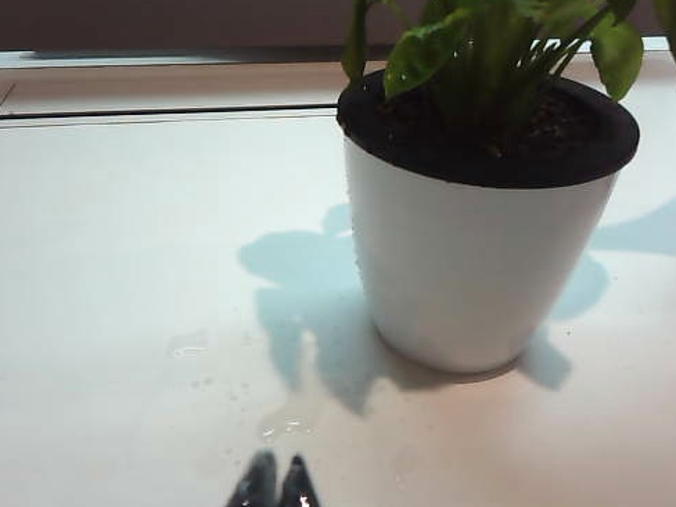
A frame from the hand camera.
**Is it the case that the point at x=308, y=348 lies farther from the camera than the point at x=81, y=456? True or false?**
true

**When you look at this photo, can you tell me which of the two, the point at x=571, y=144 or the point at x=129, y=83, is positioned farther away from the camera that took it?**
the point at x=129, y=83

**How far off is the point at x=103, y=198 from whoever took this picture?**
approximately 45.6 cm

